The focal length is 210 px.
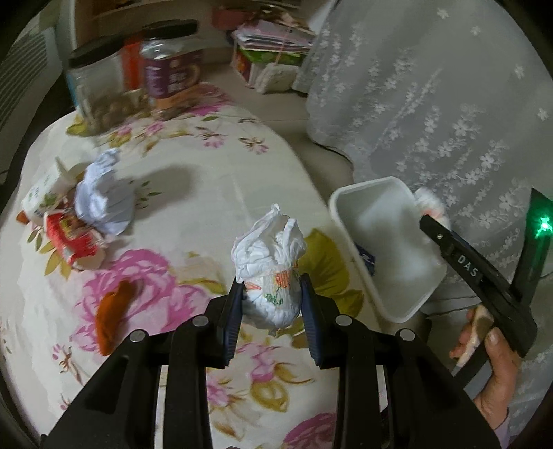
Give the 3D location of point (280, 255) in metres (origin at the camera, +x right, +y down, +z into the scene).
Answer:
(0.004, 0.013, 0.107)

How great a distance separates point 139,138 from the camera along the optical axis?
26.1 centimetres

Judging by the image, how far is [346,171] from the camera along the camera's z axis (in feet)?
2.340

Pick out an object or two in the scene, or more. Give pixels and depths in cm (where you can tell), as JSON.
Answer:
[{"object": "floral tablecloth", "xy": [214, 180], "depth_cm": 26.5}, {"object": "crumpled white tissue", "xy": [270, 249], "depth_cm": 10.8}, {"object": "small carton", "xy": [43, 190]}, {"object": "lace curtain", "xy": [449, 104]}, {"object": "orange scrap", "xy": [114, 318], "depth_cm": 15.6}, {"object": "white bin", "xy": [349, 204]}]

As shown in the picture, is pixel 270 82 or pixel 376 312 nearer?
pixel 376 312

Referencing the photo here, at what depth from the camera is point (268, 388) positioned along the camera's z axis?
0.574ft

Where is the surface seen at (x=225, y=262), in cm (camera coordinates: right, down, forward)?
(-5.1, 3.7, 22.4)

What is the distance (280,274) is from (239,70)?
1.145 meters

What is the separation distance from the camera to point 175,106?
284 millimetres

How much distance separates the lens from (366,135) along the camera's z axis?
0.606m

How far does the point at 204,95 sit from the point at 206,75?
2.389 feet

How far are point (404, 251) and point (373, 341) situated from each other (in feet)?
1.407

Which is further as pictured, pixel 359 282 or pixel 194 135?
pixel 194 135

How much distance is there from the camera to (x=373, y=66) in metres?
0.406

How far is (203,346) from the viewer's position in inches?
2.67

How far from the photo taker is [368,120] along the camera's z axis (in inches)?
22.41

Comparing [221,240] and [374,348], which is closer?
[374,348]

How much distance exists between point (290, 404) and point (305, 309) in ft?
0.546
